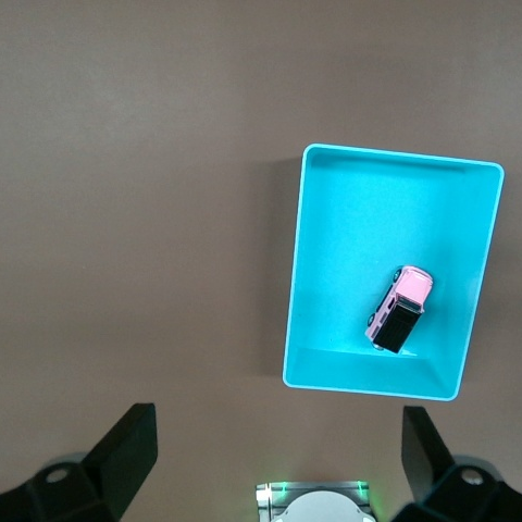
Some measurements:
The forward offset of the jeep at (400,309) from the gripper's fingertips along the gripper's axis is 42cm.
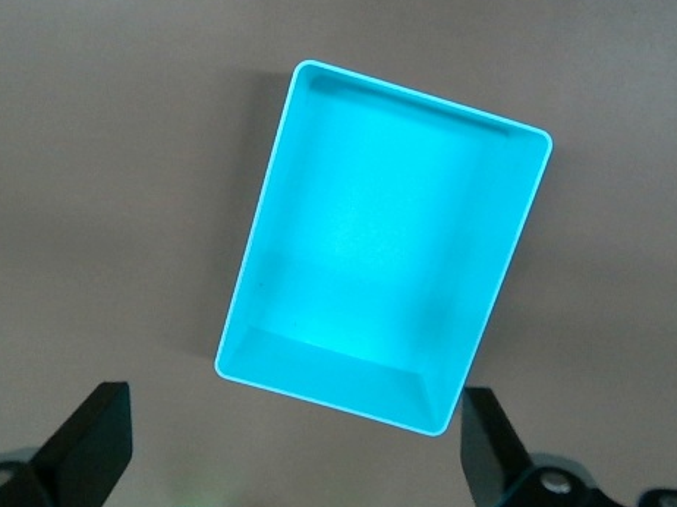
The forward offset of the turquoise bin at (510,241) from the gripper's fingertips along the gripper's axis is 36cm.
